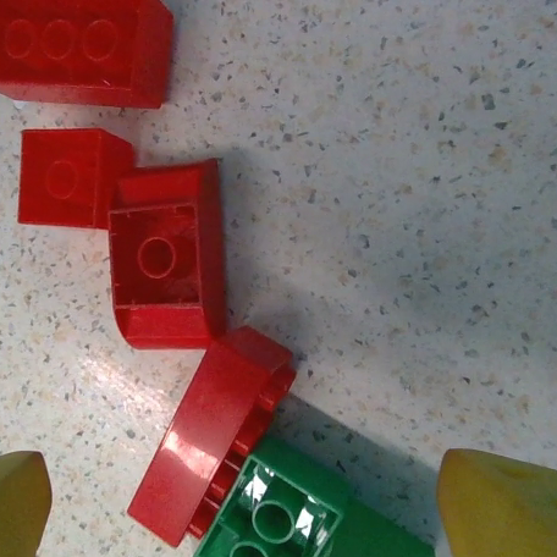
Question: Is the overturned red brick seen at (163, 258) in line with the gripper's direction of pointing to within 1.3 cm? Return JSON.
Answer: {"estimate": false}

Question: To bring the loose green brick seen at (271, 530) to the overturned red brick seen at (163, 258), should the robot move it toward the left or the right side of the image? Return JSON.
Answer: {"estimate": "left"}

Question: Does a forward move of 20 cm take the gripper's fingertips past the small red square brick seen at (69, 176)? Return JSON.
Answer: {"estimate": true}

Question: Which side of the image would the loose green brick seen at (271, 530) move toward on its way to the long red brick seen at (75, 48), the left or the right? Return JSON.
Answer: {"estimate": "left"}

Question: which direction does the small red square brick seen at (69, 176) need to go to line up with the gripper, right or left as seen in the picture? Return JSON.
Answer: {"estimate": "right"}

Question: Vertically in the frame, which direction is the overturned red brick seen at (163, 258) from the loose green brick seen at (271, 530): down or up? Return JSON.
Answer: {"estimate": "up"}

